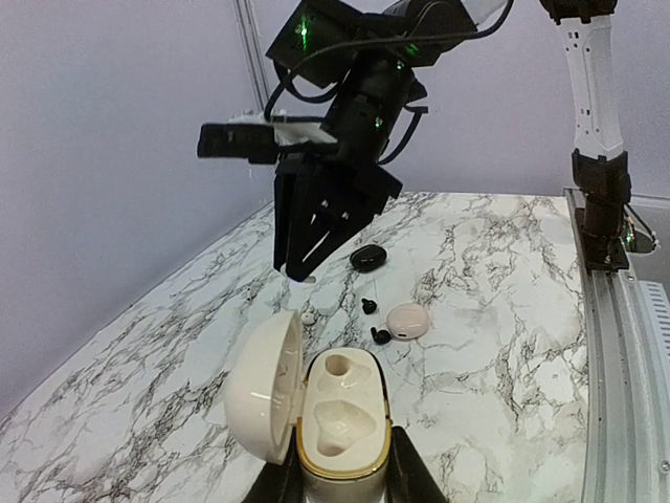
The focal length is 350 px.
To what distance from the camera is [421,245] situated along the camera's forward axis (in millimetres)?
558

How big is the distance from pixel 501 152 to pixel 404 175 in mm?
237

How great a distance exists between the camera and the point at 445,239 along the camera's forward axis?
0.557 metres

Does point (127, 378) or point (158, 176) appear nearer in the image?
point (127, 378)

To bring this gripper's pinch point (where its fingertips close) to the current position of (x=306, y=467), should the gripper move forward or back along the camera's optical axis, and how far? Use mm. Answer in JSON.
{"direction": "back", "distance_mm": 22}

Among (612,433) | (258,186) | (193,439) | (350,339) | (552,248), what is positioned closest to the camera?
(612,433)

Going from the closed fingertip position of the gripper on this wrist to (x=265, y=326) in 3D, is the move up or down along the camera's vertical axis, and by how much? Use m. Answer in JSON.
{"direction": "up", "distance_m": 0.034}

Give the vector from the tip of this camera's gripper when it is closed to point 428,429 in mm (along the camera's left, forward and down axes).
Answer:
(-76, 187, 97)

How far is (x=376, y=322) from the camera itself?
0.421m

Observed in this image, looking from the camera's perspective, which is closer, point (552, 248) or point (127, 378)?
point (127, 378)

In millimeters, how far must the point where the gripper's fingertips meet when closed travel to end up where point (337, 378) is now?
19

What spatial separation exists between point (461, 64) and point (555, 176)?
306 mm

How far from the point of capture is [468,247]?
1.714ft

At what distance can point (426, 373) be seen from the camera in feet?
1.101

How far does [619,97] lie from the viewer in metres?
0.483

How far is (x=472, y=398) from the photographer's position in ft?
0.971

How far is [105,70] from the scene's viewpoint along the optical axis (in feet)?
1.629

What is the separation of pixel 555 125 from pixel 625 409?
0.570m

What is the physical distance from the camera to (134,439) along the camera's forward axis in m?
0.313

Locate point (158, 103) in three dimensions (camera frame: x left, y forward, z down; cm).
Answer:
(37.7, 61.4, -31.8)

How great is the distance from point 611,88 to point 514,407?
1.329 feet

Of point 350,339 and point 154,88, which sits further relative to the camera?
point 154,88

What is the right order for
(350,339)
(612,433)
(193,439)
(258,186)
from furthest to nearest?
(258,186) > (350,339) > (193,439) > (612,433)

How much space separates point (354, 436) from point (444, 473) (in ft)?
0.724

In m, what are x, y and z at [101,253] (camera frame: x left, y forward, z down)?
(0.442, 0.546, -0.009)

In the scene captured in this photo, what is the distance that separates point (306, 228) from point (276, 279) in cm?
31.4

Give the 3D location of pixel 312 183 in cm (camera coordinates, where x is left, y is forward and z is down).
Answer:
(2.0, 24.3, -5.2)
